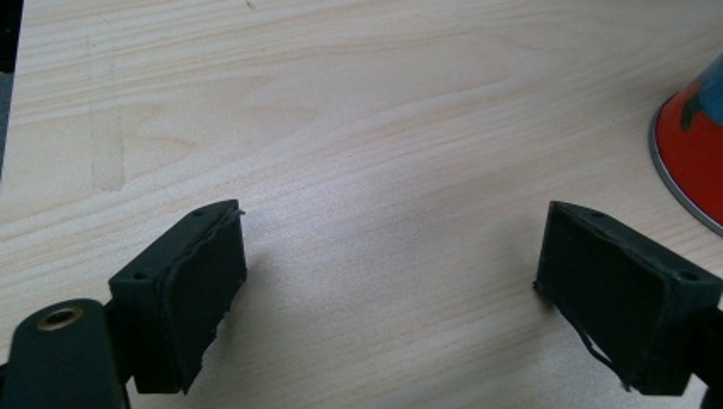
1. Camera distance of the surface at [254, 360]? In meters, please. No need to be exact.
Roughly 0.09 meters from the viewpoint.
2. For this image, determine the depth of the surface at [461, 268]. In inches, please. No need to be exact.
Looks like 4 inches.
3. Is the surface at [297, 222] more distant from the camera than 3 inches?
Yes.
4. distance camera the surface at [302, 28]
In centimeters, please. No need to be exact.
The depth is 15 centimeters.
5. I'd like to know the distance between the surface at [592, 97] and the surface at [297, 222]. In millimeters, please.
It comes to 115 millimeters.
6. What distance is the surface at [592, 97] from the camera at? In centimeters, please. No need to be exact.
Around 13 centimeters.
